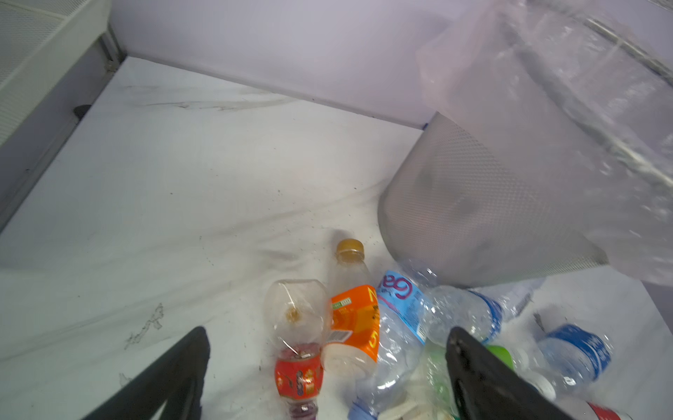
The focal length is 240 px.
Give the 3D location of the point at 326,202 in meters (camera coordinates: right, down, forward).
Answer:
(-0.007, -0.006, 0.399)

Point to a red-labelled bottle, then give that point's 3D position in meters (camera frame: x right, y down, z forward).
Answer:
[298, 375], at (-0.031, 0.156, 0.233)

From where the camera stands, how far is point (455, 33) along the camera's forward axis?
20.7cm

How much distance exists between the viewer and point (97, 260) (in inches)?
10.97

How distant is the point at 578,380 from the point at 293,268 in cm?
42.7

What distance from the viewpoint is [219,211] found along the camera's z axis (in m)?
0.34

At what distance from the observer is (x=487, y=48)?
0.562ft

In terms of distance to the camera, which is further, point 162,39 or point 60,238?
point 162,39

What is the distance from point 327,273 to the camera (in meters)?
0.34

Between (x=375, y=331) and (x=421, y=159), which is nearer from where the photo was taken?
(x=375, y=331)

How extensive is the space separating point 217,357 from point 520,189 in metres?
0.34

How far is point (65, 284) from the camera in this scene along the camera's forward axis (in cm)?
26.1

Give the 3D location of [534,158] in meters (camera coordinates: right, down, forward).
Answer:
(0.142, -0.031, 0.164)

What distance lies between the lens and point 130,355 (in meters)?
0.25

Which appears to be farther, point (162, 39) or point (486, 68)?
point (162, 39)

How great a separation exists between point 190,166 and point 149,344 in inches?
8.89

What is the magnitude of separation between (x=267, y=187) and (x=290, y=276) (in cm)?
13.9

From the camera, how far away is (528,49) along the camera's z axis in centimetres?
16.3
